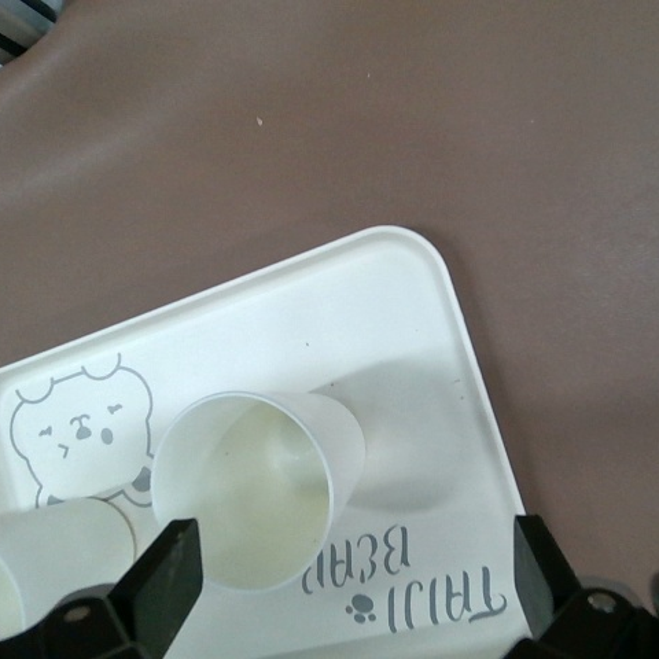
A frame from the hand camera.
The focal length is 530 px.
The left-right offset of the tray seen at (353, 321) with respect to the end effector is 0.8 centimeters left.
The left-right offset of the cup seen at (265, 467) with respect to the end effector is 5.7 centimeters left.
Depth-wise, along the approach, the cup seen at (265, 467) lies in front of the fingers by 12.3 centimeters.
